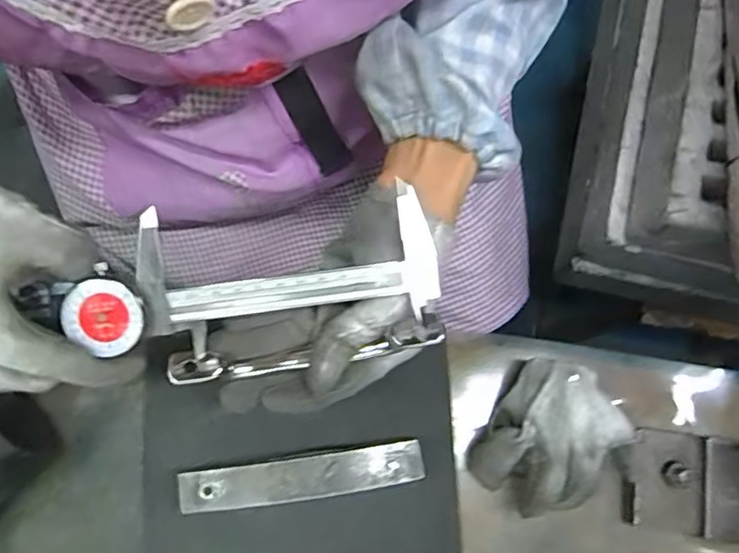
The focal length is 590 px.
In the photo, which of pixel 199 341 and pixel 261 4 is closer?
pixel 261 4

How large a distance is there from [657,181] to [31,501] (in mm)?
544

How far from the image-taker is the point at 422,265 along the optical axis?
0.28 meters

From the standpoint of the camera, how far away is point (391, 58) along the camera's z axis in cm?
31.1

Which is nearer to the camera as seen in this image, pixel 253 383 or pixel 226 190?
pixel 253 383

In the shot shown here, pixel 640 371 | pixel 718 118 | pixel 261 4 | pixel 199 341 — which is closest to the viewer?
pixel 261 4

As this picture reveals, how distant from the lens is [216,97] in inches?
14.19

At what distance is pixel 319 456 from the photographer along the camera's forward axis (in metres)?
0.35

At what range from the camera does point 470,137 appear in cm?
30.5

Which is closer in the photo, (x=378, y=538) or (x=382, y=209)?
(x=382, y=209)

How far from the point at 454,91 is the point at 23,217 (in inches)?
8.02

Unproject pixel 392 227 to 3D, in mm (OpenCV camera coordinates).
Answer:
(12, -25, 298)

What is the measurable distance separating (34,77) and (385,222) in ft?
1.03

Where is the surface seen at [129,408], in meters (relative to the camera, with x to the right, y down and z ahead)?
(-0.164, 0.090, 0.400)

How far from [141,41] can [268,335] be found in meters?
0.16

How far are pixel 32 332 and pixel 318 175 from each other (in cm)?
23.3

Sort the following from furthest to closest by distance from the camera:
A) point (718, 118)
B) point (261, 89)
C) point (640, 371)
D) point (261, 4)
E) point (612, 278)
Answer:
1. point (612, 278)
2. point (718, 118)
3. point (640, 371)
4. point (261, 89)
5. point (261, 4)

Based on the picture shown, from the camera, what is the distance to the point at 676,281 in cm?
64.4

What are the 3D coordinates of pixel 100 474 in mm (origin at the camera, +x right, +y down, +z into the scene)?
(-181, 133, 393)

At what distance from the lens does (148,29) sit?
241mm

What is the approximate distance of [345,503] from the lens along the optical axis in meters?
0.39

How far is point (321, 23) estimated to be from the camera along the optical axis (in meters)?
0.28

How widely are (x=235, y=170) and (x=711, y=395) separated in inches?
14.72
